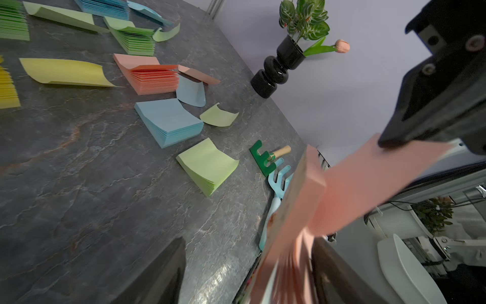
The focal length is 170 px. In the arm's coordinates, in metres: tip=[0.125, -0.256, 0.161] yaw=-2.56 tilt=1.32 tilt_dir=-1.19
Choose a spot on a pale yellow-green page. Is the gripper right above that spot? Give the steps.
Pale yellow-green page: at (48, 71)
Where the gripper would land: (157, 285)
Gap right in the image ≈ -0.199 m
Gap up in the image ≈ 0.176 m
Image right, in the arm's axes = (cos(yaw), sin(yaw)) = (cos(-2.56), sin(-2.56)) = (-0.836, -0.549)
Image up, in the arm's axes = (-sin(yaw), cos(yaw)) = (0.549, -0.836)
Move = gap right * image right + gap up * image up = -0.199 * (-0.836, -0.549) + 0.176 * (0.549, -0.836) = (0.263, -0.038) m
New position = tip + move = (0.125, -0.256) + (0.263, -0.038) = (0.388, -0.294) m
Length of the move = sqrt(0.263^2 + (-0.038)^2) = 0.266 m
Lined up (within 0.02 m)? 0.266 >= 0.02, so no
